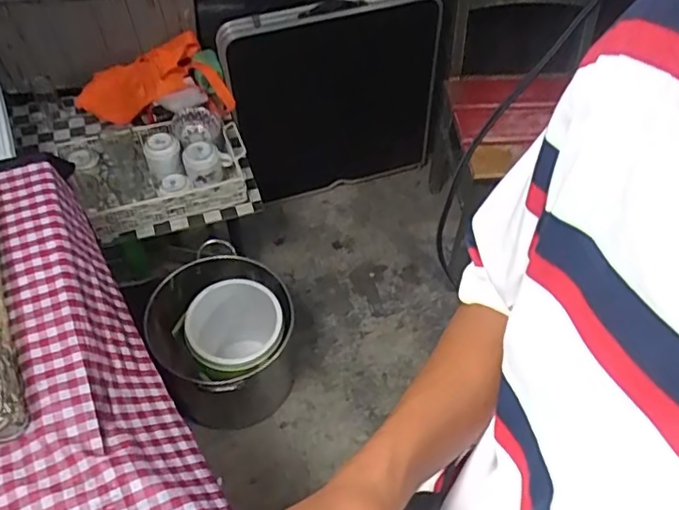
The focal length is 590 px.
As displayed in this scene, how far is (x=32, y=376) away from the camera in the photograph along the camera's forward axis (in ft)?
2.429

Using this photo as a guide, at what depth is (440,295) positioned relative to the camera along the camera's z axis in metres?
1.751

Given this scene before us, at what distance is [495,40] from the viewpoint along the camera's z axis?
1.632 metres

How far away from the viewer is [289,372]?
154.5cm

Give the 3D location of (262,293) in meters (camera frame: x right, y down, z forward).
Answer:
(-0.183, 0.091, 1.404)

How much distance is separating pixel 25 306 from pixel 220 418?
75.5 cm

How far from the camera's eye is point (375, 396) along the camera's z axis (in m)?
1.529

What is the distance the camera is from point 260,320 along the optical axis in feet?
4.819

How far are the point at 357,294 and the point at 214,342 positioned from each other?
0.480 meters

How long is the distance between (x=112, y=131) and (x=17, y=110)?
0.938ft

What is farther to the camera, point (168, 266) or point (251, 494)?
point (168, 266)

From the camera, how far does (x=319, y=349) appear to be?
63.91 inches

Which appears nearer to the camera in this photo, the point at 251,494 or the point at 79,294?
the point at 79,294

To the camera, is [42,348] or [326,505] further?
[42,348]

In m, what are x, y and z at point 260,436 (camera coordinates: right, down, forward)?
(-0.199, 0.453, 1.470)

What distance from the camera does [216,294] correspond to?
1373 millimetres

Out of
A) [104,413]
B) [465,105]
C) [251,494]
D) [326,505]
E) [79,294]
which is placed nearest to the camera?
[326,505]

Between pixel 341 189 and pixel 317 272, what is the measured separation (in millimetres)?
343

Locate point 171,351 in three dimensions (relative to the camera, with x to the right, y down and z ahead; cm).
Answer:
(-43.0, 24.7, 150.8)

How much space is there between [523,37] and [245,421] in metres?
1.295

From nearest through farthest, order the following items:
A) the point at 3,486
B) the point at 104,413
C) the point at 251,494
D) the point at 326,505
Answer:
the point at 326,505 < the point at 3,486 < the point at 104,413 < the point at 251,494

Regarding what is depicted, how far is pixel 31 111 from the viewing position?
1.470 metres

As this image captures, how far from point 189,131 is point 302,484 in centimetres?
88.9
